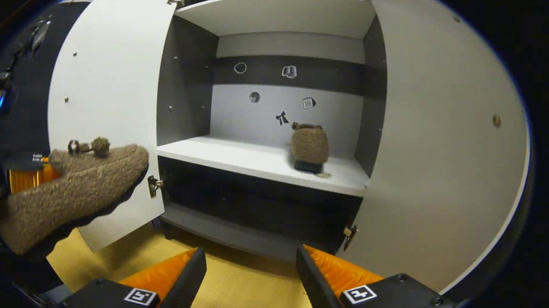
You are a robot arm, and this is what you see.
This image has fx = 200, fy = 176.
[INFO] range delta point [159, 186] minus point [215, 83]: -20.3 centimeters
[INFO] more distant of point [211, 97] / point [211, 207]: point [211, 97]
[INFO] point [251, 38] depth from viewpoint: 54.0 centimeters
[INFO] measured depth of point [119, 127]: 27.4 centimeters
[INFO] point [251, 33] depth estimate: 53.7 centimeters
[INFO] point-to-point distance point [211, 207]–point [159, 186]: 16.4 centimeters
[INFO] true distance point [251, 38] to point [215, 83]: 23.4 centimeters
